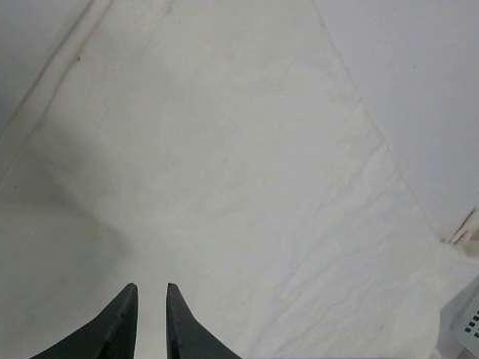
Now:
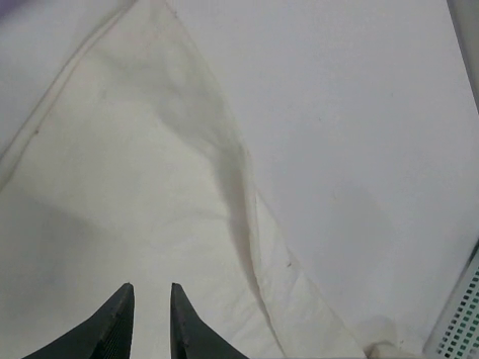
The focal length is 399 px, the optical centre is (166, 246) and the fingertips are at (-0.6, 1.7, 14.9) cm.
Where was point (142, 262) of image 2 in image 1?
[191, 235]
